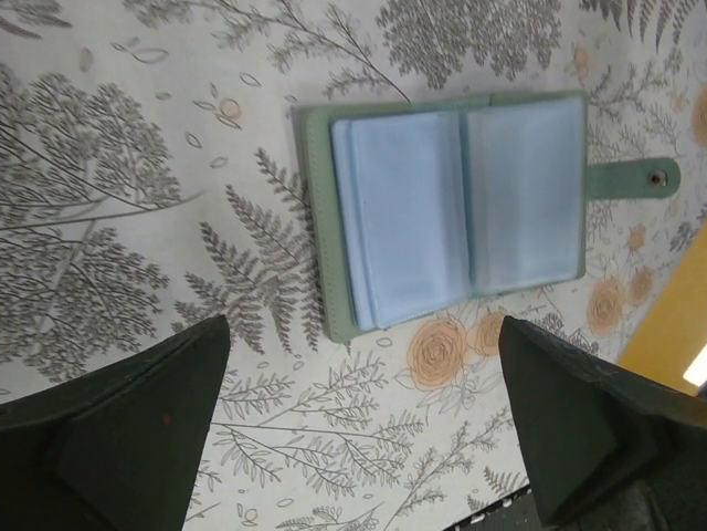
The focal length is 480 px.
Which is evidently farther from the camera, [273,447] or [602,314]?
[602,314]

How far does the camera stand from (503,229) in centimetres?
24.2

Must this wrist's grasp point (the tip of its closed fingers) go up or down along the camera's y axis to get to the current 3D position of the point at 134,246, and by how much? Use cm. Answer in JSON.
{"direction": "up", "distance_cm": 2.8}

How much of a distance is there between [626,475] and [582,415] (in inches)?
0.63

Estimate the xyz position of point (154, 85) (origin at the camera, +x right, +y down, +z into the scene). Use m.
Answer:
(-0.072, -0.065, 0.175)

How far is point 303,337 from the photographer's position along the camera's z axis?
0.713 ft

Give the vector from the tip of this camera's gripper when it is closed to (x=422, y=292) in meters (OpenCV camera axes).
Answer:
(0.029, -0.007, 0.081)

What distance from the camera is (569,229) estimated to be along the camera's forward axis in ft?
0.813

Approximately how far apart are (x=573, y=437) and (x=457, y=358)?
17.1 centimetres

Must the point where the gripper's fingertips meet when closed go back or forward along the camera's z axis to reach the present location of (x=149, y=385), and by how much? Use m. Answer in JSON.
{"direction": "back", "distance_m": 0.053}

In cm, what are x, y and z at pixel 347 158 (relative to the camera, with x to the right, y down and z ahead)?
(-0.2, -4.5, 20.3)

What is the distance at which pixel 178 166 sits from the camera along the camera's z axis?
18.3cm

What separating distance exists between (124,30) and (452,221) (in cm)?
15.6

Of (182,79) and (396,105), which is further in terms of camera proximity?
(396,105)

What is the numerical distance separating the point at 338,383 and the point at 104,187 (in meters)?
0.131

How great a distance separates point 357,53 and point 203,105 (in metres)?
0.072

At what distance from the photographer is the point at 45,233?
0.166 m

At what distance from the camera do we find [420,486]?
265mm

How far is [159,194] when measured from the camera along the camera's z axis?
18.1cm

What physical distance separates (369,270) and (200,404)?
10.8 cm

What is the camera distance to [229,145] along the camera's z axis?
7.48 inches

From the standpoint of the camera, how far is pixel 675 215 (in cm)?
34.7

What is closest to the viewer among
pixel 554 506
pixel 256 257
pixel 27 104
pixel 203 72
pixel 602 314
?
pixel 554 506

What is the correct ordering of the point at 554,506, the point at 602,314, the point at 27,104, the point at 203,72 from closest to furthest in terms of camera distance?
the point at 554,506 < the point at 27,104 < the point at 203,72 < the point at 602,314

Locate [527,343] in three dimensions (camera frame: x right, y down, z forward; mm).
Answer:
(46, 21, 123)

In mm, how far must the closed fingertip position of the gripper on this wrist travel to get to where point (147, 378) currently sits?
70
